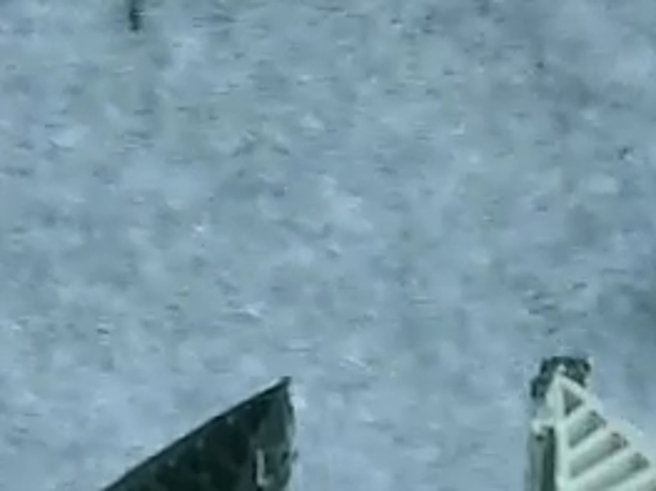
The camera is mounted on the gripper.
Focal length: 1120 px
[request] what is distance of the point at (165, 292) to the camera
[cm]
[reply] 22.4 centimetres
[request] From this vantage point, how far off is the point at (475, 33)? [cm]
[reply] 20.3 centimetres
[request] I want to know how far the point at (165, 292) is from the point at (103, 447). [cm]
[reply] 3.8 centimetres
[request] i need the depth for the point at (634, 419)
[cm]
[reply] 22.4 centimetres
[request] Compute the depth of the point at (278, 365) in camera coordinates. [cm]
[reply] 22.6 centimetres
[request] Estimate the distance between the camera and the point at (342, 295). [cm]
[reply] 22.1 centimetres
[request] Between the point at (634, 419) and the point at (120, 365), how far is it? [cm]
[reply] 10.4 centimetres
